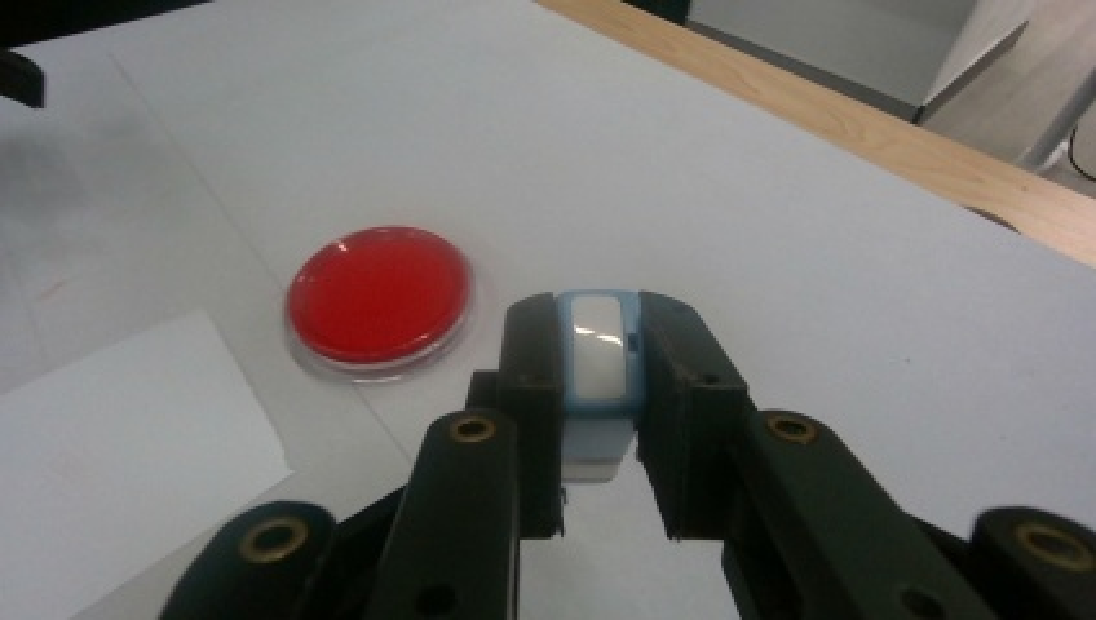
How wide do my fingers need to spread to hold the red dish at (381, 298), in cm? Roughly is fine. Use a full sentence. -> The real-world width of the red dish at (381, 298) is close to 7 centimetres.
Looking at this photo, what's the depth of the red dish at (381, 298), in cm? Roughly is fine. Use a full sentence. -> Looking through the camera, the red dish at (381, 298) is about 23 centimetres away.
